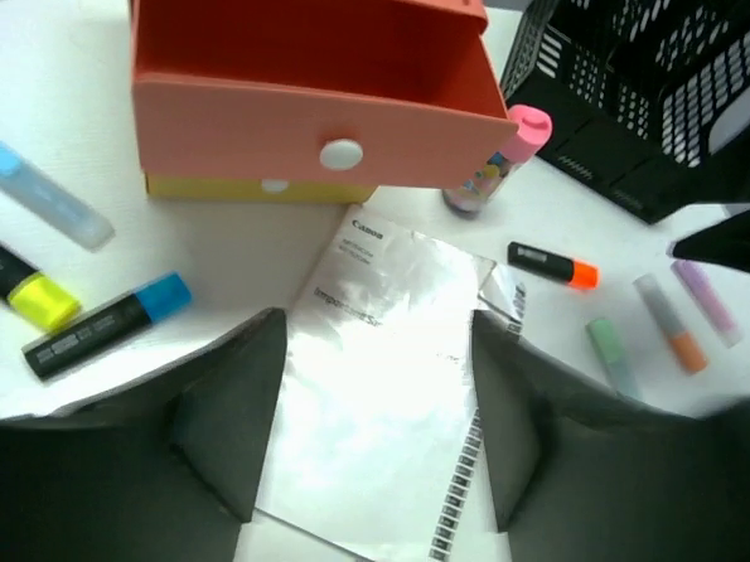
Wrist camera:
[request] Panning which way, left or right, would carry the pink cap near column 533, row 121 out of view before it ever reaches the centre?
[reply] left
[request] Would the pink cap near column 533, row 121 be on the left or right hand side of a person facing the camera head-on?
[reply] left
